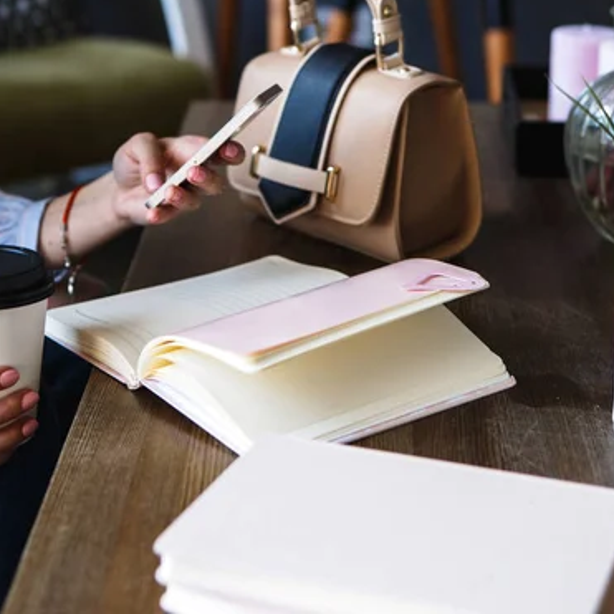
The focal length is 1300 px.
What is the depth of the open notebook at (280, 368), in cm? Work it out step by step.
Endpoints: (107, 374), (486, 280)
Physical size ≈ 24.6 cm
Size in pixels = √((486 − 107)² + (374 − 280)²) = 390 px
Distance from the camera = focal length × physical size ÷ size in pixels = 1300 × 24.6 ÷ 390 = 82.0 cm
